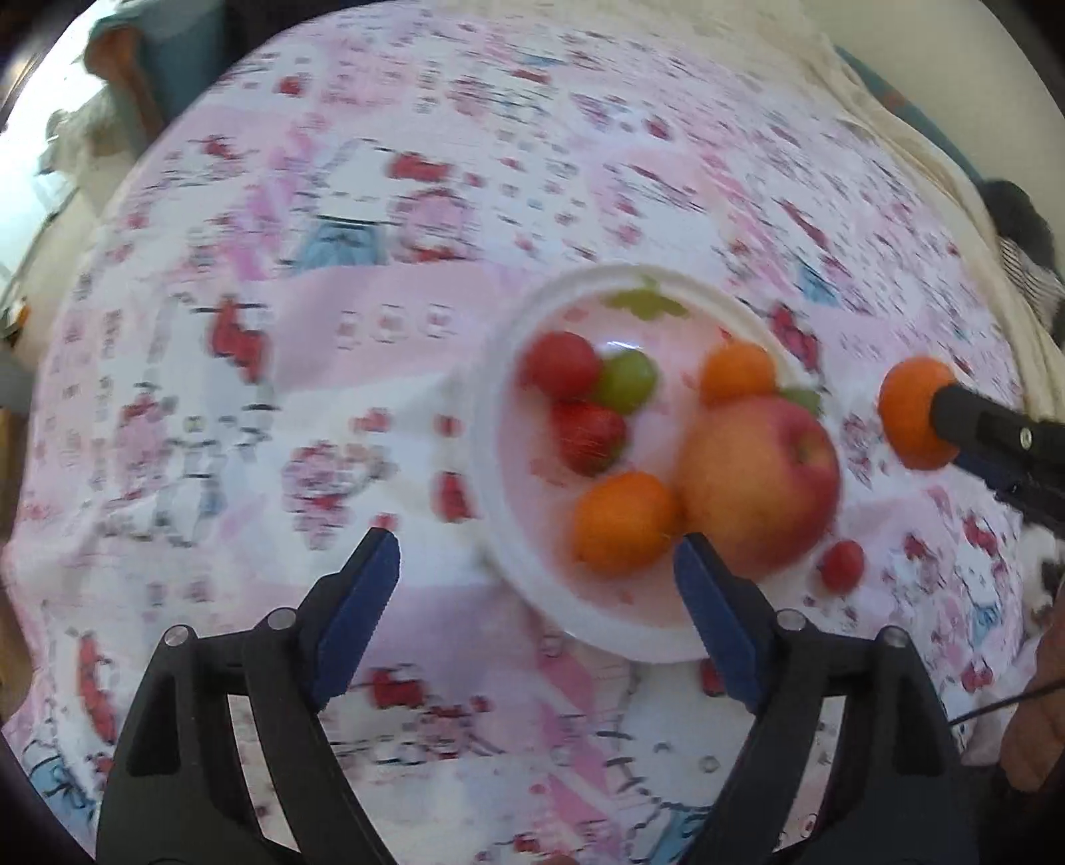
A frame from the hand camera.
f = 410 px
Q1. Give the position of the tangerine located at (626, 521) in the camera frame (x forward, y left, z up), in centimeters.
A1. 14.7, -3.4, -3.5

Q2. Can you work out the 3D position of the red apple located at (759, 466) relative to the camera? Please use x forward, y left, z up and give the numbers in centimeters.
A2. 13.3, -8.2, -1.4

